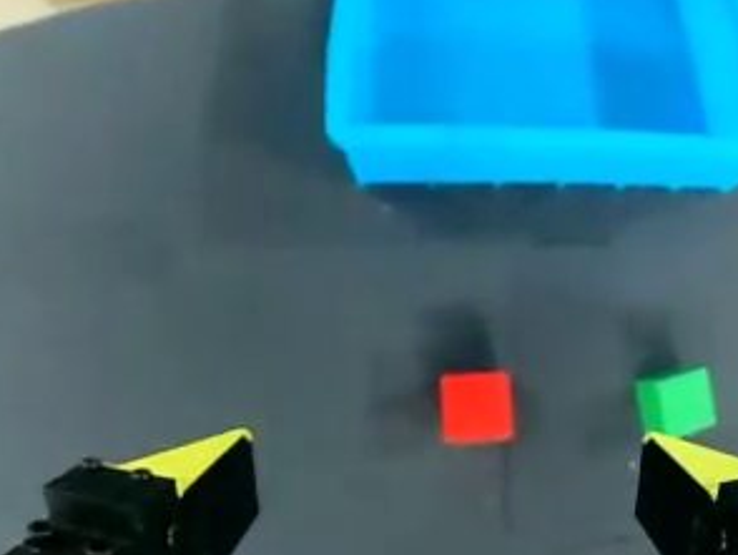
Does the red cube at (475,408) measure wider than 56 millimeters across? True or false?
false
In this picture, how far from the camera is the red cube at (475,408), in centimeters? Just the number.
22.8
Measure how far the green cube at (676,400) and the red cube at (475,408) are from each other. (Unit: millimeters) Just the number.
99
